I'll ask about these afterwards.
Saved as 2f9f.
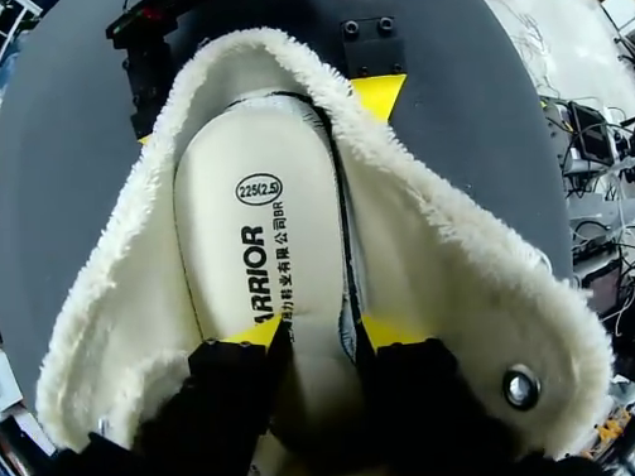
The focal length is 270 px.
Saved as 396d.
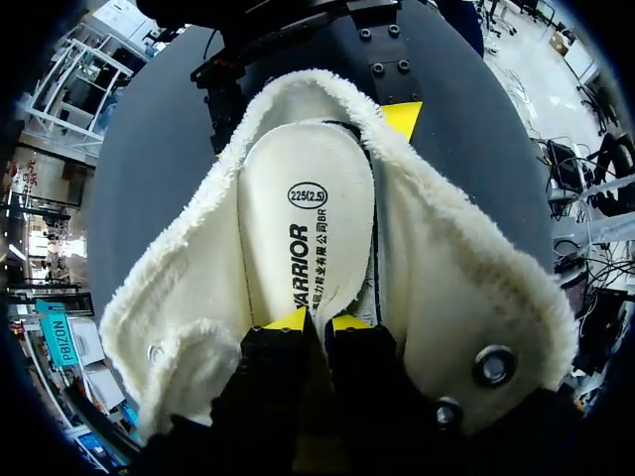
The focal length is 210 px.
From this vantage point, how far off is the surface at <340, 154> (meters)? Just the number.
0.079
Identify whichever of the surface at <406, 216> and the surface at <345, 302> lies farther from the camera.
surface at <345, 302>
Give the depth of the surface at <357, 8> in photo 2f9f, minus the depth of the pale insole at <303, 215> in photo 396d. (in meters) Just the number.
0.026
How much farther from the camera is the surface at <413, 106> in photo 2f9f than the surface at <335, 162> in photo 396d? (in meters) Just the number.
0.032
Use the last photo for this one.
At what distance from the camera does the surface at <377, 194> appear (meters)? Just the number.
0.081
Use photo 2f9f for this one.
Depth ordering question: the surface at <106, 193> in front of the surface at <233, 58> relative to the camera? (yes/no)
no
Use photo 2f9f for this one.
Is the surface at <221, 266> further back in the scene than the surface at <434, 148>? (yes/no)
no
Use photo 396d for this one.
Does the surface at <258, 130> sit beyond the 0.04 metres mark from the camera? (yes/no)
yes
